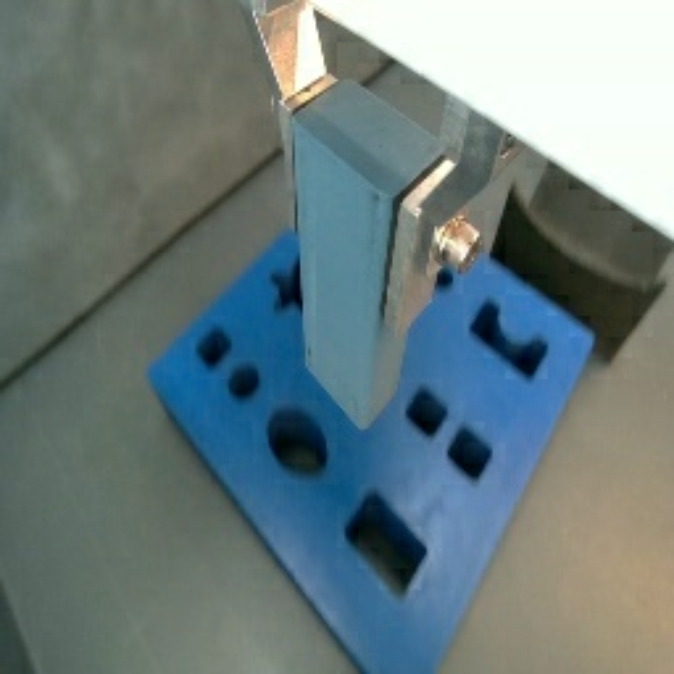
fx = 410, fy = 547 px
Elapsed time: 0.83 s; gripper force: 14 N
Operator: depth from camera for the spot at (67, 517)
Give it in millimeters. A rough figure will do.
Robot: roughly 296 mm
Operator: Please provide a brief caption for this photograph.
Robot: Gripper holding a block above a blue board
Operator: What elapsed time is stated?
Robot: The stated elapsed time is 0.83 s.
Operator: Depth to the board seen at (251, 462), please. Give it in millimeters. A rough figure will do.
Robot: roughly 259 mm
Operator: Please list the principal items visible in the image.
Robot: Metal gripper jaws, rectangular block, blue board with holes
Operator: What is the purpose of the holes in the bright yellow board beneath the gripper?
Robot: The board is blue, not yellow; its holes appear intended for shaped pieces.
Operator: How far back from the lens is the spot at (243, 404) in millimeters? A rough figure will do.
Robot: roughly 277 mm
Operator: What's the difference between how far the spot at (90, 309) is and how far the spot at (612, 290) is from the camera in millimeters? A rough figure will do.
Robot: roughly 69 mm
